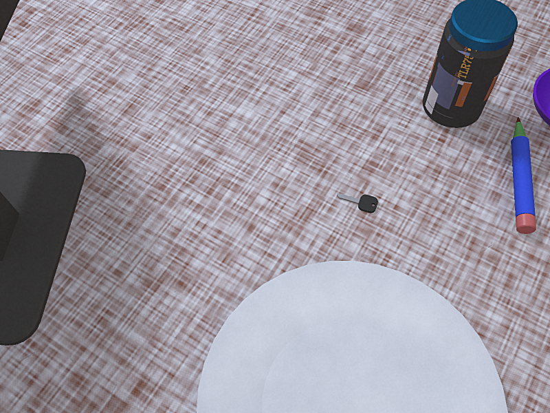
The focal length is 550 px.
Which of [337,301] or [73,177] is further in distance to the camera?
[73,177]

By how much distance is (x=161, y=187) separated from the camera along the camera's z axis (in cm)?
61.5

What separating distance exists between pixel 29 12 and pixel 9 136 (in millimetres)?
215

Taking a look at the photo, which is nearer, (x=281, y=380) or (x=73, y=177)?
(x=281, y=380)

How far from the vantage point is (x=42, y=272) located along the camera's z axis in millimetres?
556

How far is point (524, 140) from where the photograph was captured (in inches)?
24.05

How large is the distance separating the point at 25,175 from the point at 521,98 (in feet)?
1.914

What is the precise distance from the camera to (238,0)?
76.5 cm

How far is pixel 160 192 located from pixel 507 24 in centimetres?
39.5

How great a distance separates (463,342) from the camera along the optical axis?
1.659 ft

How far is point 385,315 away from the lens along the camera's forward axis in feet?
1.728

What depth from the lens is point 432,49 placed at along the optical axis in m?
0.708

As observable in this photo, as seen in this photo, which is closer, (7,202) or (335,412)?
(335,412)

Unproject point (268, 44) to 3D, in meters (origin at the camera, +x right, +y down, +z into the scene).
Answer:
(-0.009, -0.211, 0.721)

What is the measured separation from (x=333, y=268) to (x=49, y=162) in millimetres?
340

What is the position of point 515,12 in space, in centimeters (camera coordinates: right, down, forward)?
(32.2, -25.9, 73.9)

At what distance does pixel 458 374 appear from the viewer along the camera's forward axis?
49.4cm
